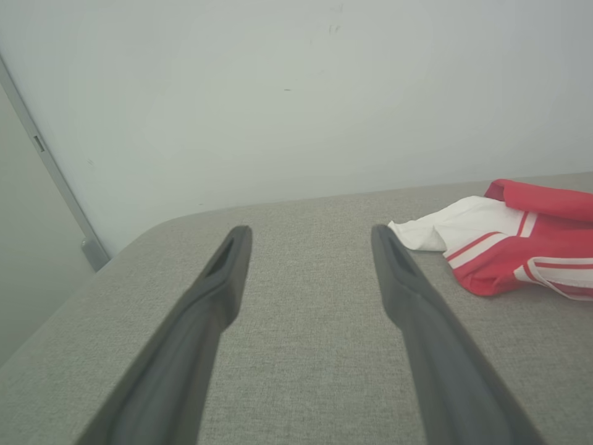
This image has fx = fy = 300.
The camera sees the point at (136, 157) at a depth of 73.9 centimeters.
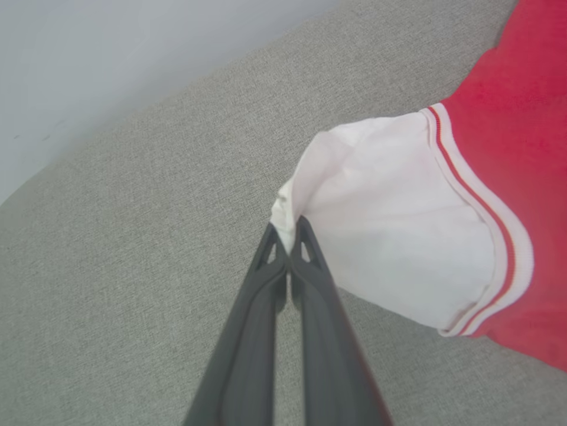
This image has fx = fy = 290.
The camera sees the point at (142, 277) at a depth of 22.2 centimeters.
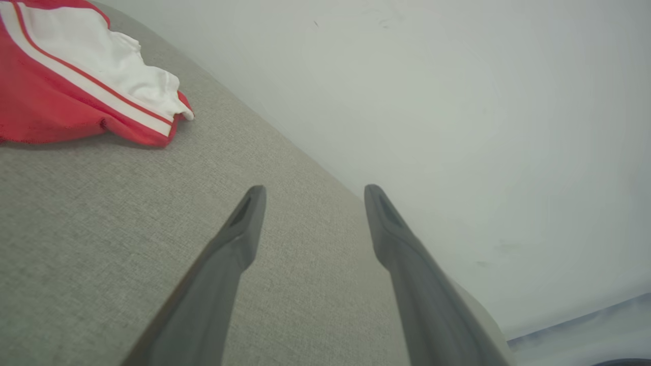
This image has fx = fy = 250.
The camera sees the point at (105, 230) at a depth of 17.1 centimeters.
